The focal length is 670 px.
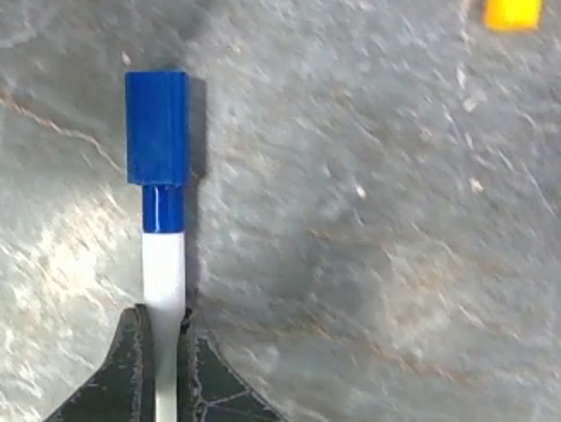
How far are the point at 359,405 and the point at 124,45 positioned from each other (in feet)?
0.31

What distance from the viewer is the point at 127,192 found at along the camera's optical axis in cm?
14.8

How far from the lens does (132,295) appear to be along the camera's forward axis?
150 mm

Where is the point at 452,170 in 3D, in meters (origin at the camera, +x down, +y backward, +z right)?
(-0.008, -0.145, 0.035)

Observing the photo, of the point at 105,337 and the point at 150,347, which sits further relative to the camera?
the point at 105,337

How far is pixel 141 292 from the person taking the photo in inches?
5.91

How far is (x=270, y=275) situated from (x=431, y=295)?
0.112ft

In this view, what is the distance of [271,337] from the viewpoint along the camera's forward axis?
15.0 centimetres

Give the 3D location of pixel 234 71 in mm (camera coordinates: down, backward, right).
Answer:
(-30, -145, -10)

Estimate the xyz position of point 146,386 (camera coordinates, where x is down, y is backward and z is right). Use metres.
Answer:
(0.026, -0.096, -0.020)

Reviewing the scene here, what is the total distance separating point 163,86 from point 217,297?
4.8 centimetres

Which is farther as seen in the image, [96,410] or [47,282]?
[47,282]

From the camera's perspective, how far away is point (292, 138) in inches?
5.73

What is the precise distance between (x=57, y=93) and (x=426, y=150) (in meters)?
0.08

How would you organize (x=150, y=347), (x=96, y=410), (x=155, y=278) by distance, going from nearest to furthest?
(x=96, y=410) → (x=150, y=347) → (x=155, y=278)

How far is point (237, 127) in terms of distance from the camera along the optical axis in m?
0.15

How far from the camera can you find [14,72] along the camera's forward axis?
14.7 cm

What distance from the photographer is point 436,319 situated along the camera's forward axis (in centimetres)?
14.8

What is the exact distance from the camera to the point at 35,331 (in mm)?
152

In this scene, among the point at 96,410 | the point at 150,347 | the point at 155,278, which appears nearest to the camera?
the point at 96,410

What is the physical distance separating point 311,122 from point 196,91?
0.083ft

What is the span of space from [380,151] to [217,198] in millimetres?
36

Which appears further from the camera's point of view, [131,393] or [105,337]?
[105,337]
